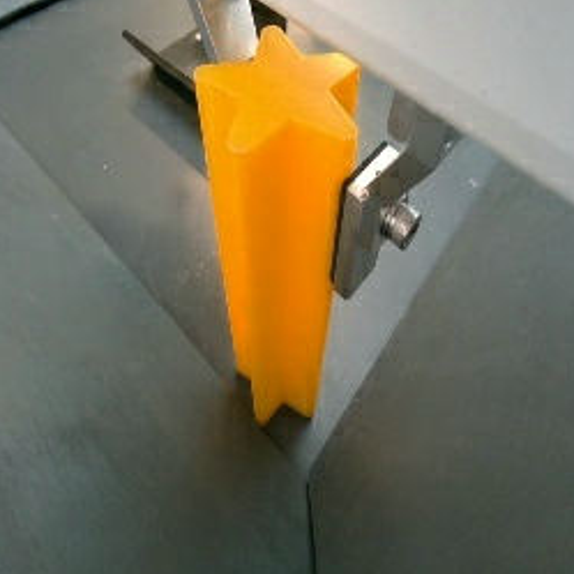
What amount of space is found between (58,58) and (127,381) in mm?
350

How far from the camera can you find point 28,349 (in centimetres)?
15.3

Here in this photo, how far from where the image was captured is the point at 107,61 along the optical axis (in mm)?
383

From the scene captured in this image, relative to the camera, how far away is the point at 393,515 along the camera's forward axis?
14.7 centimetres

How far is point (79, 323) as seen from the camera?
0.181 metres

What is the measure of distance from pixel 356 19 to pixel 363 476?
0.147 meters

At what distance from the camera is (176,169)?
312mm

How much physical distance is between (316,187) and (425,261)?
0.188 m

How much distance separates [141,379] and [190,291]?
0.084m

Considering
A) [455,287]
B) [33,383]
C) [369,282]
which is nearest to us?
[33,383]

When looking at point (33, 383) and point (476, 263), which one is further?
point (476, 263)

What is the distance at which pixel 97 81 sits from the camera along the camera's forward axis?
0.366 m

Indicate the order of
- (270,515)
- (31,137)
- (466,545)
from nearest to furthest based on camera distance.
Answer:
(466,545) → (270,515) → (31,137)

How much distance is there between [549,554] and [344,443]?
0.101m

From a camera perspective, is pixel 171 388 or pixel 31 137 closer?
pixel 171 388

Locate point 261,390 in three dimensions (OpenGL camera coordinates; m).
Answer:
(-0.013, -0.040, -0.186)

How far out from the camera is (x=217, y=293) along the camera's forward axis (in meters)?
0.255

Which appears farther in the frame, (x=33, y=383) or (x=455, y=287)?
(x=455, y=287)

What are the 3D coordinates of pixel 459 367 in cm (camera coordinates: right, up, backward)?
(8.6, -3.0, -17.9)

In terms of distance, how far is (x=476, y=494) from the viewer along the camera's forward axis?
13.1cm

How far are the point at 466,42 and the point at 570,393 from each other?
119 mm

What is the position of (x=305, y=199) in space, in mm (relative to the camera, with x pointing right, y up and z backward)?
(6, 21, -116)

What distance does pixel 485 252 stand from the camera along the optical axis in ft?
0.766
